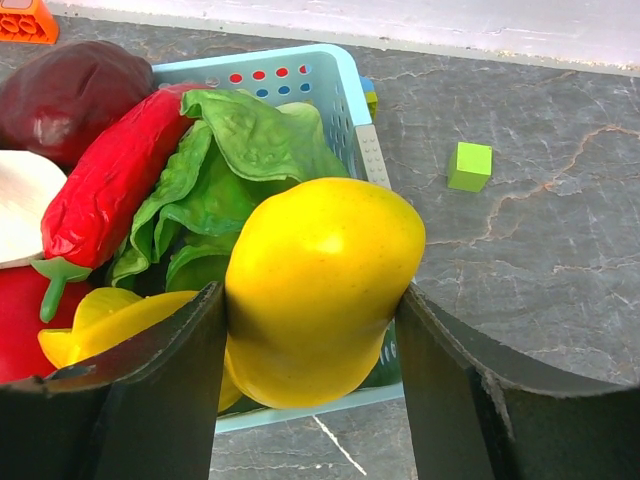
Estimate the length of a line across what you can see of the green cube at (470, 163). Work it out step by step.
True size ≈ 3.3 cm
Edge pixels: (466, 190), (473, 144)
Size in the image = √((473 − 466)² + (190 − 144)²) = 47 px
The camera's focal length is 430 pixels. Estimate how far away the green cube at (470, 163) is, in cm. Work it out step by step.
Distance from the camera = focal length × true size ÷ size in the image = 430 × 3.3 ÷ 47 = 30.2 cm
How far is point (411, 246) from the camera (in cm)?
12.3
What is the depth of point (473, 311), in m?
0.29
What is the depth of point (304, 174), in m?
0.17
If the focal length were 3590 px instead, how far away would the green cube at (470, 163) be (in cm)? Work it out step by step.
Distance from the camera = focal length × true size ÷ size in the image = 3590 × 3.3 ÷ 47 = 252.1 cm
